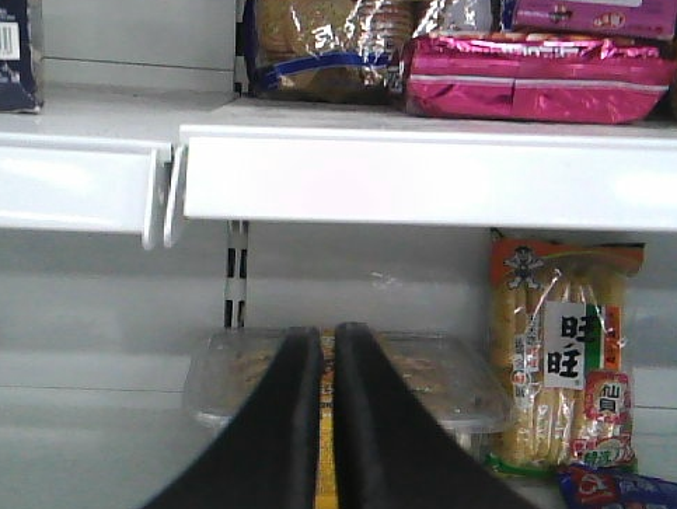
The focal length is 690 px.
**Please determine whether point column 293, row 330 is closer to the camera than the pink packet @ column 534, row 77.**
No.

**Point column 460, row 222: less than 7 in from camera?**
No.

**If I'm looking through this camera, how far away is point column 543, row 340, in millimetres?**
590

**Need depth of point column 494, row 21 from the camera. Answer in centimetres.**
49.2

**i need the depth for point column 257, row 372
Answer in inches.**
21.7

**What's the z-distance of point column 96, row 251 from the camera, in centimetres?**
61.7

